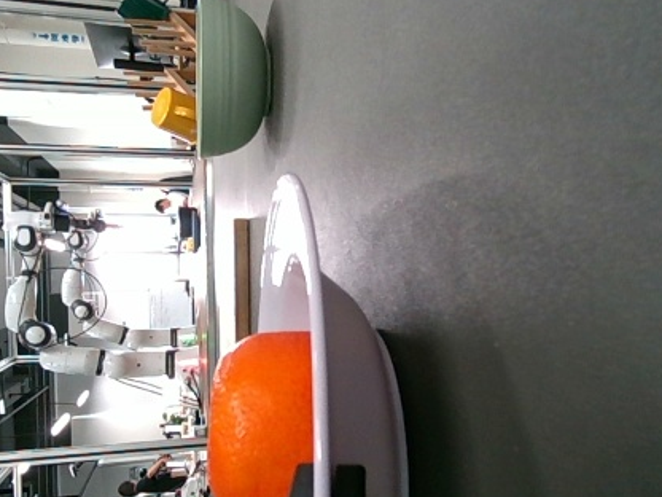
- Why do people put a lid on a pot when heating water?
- The lid traps heat and steam, so the water boils sooner and uses less energy.
- Not the pixel distance, the real one: how far is the surface at (519, 195) from the orange at (260, 422)? Give it in cm.
- Around 10.0 centimetres.
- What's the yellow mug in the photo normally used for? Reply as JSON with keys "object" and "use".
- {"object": "yellow mug", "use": "holding drinks such as coffee or tea"}
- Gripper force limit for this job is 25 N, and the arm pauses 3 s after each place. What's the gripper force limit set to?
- 25 N
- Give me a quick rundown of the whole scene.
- The view is turned sideways and shows a grey tabletop with an orange in a pale bowl close to the camera and a green bowl further along. A yellow mug and a wooden rack are near the green bowl. Behind the table is a bright lab-like room with white robot arms, metal frame posts and a couple of people.
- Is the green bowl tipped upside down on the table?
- No, the green bowl is sitting upright on its base.
